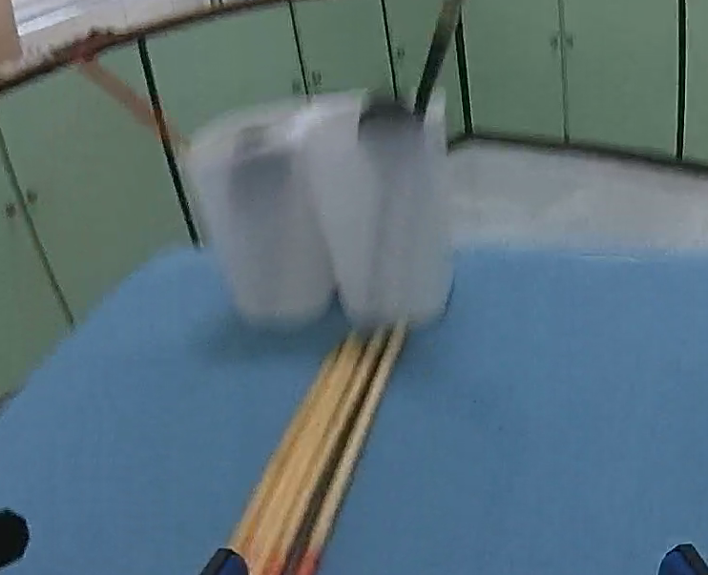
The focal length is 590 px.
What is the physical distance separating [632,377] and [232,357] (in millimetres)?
231

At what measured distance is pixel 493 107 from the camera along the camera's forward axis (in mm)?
2367

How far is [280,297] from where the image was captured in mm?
364

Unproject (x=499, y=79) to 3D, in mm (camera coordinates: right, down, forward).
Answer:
(567, -883, 2286)

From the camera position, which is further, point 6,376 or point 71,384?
point 6,376

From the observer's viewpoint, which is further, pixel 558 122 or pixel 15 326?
pixel 558 122

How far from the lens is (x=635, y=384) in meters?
0.259

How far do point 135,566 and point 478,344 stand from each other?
209 millimetres

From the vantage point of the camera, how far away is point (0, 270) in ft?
4.139

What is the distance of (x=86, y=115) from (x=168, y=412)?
4.221ft

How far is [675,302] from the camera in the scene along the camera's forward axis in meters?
0.314

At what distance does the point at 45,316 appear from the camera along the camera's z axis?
4.496 ft

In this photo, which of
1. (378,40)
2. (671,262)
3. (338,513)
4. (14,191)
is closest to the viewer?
(338,513)

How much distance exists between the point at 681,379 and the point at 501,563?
140 millimetres

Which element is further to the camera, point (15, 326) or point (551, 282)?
point (15, 326)

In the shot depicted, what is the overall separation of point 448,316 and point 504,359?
0.186 ft

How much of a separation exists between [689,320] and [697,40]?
1.849m

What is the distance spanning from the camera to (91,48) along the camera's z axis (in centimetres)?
130.3

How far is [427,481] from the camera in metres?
0.236

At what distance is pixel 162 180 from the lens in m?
1.546

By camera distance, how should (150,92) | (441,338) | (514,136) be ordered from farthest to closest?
(514,136), (150,92), (441,338)

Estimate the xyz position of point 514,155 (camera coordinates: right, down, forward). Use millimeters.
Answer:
(626, -545, 2267)

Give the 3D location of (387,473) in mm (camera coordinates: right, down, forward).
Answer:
(14, 80, 245)
